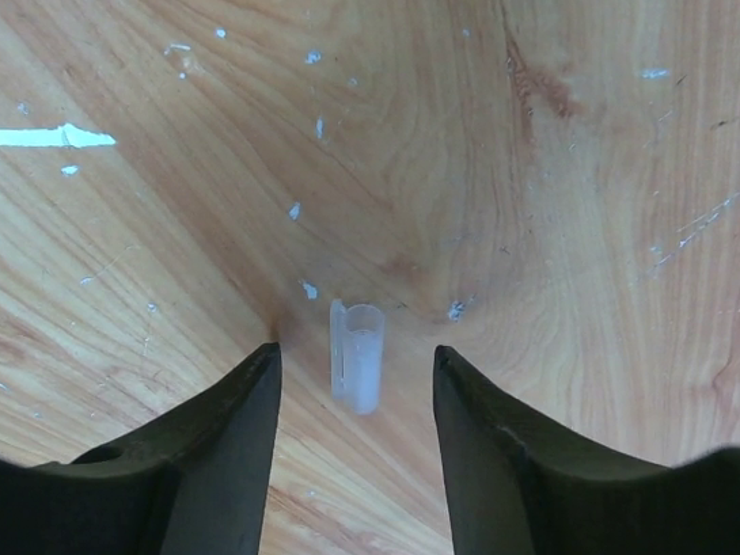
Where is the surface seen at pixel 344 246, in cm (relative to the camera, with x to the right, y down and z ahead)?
(-0.6, -0.8, 12.8)

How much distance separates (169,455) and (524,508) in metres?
0.049

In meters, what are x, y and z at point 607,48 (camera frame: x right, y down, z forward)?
(0.045, -0.044, 0.101)

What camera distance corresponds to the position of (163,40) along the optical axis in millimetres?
89

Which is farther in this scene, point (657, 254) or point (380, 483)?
point (380, 483)

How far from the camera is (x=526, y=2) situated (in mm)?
93

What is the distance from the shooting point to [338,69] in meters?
0.097

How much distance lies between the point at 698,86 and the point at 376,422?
0.139m

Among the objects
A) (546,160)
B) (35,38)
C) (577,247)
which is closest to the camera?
(35,38)

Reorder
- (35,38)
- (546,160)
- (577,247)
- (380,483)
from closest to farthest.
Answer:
(35,38) < (546,160) < (577,247) < (380,483)

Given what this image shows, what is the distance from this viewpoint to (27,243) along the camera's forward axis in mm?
114

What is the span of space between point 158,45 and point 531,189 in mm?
83

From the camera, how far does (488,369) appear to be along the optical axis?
176 mm

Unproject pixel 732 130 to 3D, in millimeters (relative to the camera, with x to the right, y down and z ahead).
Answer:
(82, -33, 120)

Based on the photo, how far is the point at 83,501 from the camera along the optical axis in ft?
0.146

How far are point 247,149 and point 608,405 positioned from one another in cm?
17.3

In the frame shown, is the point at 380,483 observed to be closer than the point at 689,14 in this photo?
No

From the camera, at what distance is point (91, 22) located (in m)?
0.085

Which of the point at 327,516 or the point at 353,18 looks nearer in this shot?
the point at 353,18

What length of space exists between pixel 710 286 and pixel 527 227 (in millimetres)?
73

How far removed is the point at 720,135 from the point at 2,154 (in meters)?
0.151

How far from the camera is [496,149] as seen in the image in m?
0.114

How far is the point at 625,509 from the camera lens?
0.046 meters
